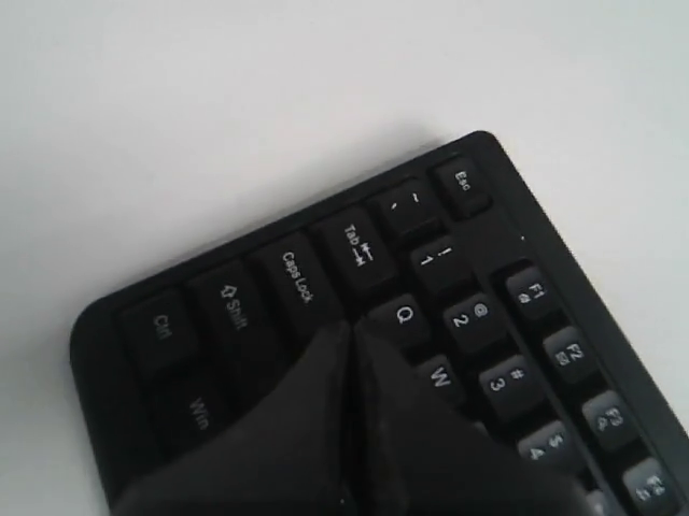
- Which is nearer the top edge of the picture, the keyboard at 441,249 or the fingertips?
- the keyboard at 441,249
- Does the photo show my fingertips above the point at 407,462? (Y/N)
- Y
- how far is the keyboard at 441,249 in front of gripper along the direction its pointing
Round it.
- 4 cm
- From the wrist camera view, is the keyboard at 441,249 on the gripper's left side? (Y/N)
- N
